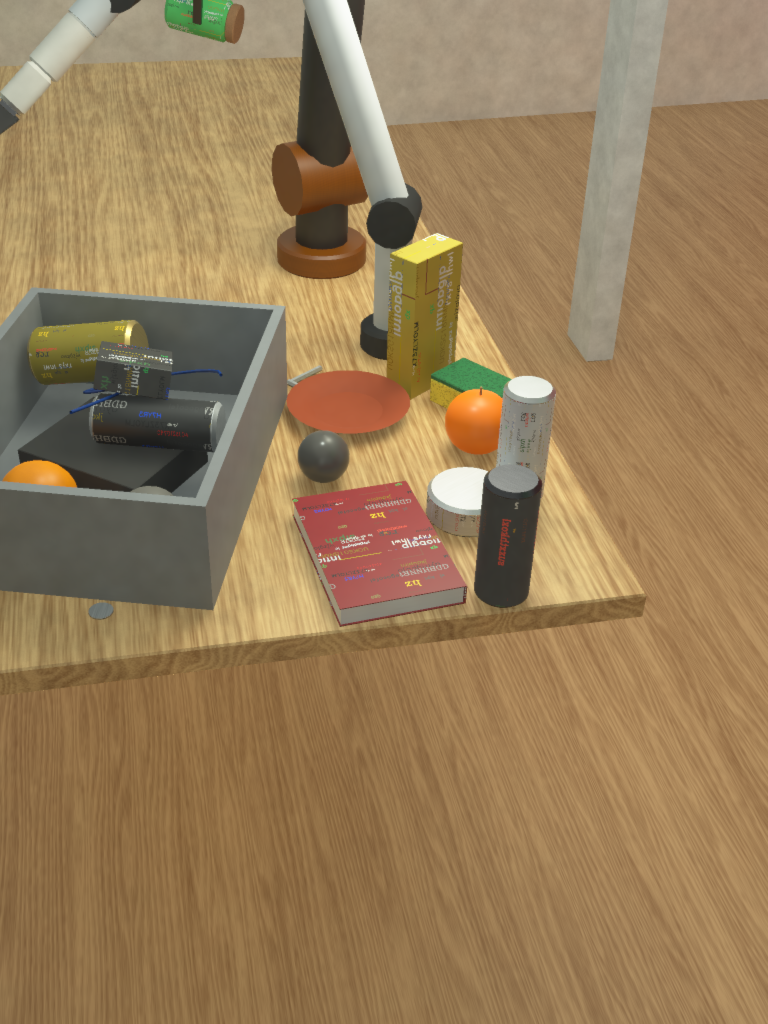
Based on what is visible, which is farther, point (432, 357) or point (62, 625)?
point (432, 357)

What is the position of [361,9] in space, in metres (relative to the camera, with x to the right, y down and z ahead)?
(-0.028, -0.634, 1.516)

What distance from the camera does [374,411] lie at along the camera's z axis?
1421 millimetres

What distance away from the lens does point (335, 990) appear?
59.74 inches

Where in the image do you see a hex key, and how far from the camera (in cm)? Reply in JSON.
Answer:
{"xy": [304, 376], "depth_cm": 148.2}

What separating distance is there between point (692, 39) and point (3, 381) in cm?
378.5

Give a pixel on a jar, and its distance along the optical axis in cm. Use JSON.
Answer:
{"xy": [214, 19], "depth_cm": 186.6}

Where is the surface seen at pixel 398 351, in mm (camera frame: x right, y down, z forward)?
(17, -191, 1430)

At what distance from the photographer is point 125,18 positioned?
12.465ft

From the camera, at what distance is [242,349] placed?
140.8 centimetres

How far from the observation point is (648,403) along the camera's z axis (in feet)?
8.93

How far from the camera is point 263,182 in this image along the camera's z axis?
202.1 centimetres

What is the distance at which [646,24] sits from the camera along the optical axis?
242.4 centimetres

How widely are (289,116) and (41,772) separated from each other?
4.261 feet

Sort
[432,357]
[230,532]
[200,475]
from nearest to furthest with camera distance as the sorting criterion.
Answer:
1. [230,532]
2. [200,475]
3. [432,357]

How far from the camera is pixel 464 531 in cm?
122.3

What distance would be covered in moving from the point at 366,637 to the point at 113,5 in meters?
0.86

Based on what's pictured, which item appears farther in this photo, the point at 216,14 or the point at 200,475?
the point at 216,14

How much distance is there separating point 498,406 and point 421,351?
0.15 m
